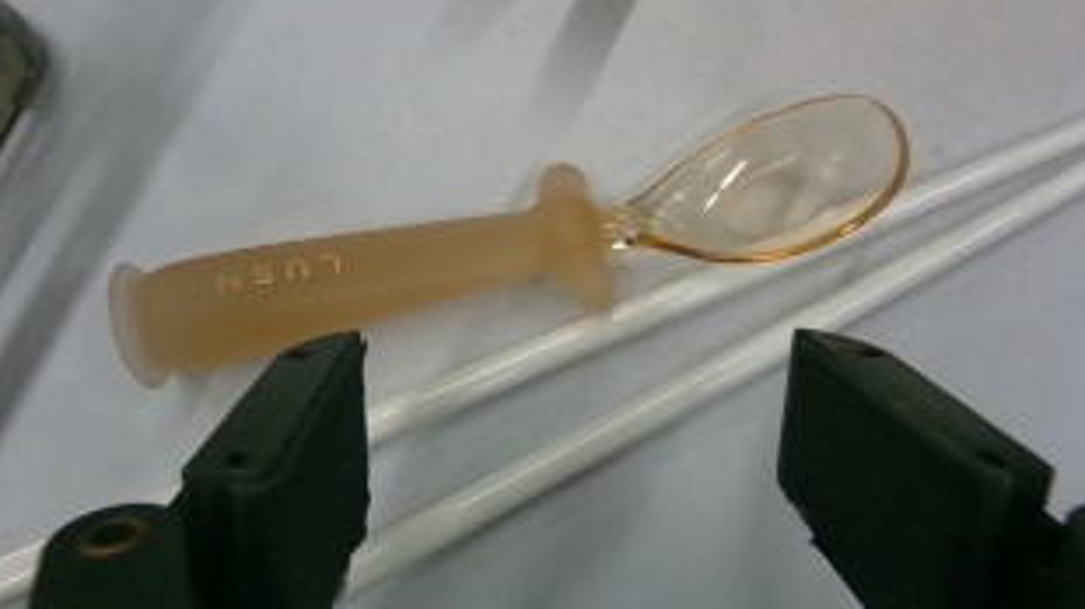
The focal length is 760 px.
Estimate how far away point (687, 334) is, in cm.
13.4
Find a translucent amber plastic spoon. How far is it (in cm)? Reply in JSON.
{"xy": [796, 176], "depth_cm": 13.8}
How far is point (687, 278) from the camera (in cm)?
13.5
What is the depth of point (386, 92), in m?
0.140
